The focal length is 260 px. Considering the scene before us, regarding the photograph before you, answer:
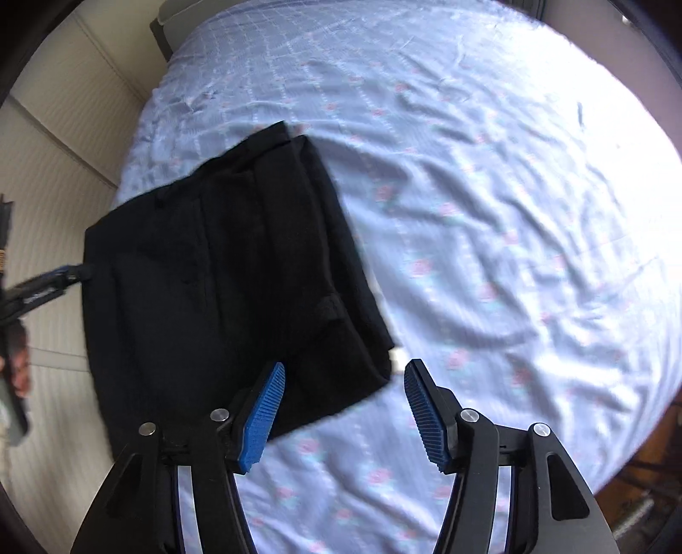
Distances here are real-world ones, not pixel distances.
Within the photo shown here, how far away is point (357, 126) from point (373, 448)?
1.091ft

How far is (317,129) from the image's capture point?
26.5cm

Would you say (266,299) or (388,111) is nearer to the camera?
(266,299)

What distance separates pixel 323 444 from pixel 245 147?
0.273m

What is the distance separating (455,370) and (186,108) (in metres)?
0.594

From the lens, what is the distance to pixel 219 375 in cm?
16.5

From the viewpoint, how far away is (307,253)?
0.549 ft

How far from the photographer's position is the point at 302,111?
10.98 inches

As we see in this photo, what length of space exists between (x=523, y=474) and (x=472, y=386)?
157 millimetres

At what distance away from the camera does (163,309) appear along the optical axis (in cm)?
17.6

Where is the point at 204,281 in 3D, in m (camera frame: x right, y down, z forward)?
(-0.109, -0.009, 0.184)

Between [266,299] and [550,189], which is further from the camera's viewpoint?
[550,189]

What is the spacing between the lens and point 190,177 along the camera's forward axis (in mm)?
205

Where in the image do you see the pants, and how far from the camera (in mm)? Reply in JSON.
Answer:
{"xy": [230, 290], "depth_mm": 181}

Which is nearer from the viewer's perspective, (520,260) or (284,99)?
(520,260)

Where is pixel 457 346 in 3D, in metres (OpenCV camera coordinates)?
(0.094, 0.045, 0.201)

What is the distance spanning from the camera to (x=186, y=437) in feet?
0.202

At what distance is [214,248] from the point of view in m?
0.190

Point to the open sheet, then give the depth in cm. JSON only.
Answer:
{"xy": [512, 213], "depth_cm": 21.6}
